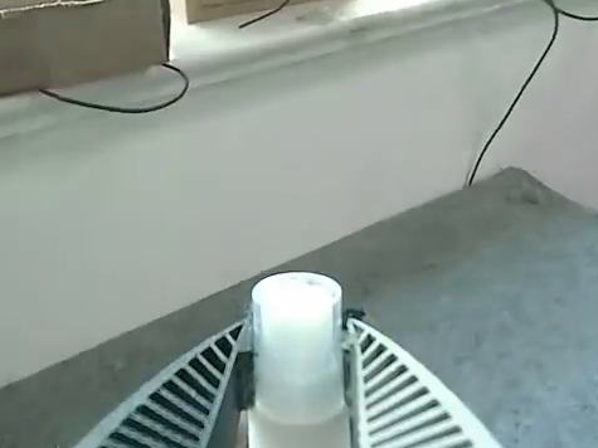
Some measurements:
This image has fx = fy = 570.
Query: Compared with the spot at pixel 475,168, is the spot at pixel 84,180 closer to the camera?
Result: yes
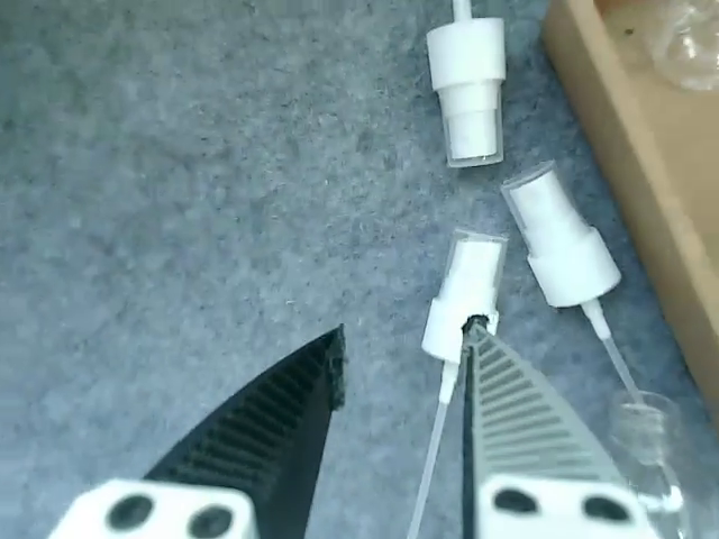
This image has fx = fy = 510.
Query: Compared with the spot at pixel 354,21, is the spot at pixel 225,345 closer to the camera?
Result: no
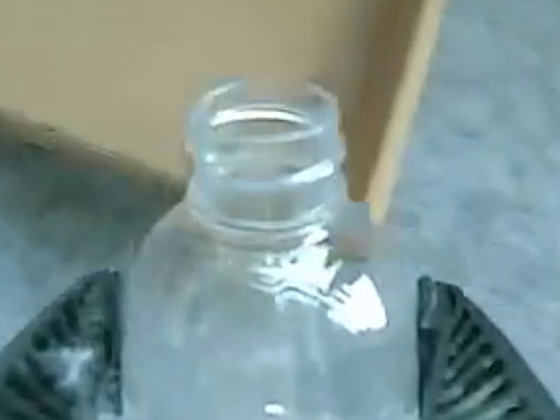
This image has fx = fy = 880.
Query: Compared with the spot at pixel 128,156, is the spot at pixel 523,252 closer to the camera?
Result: no
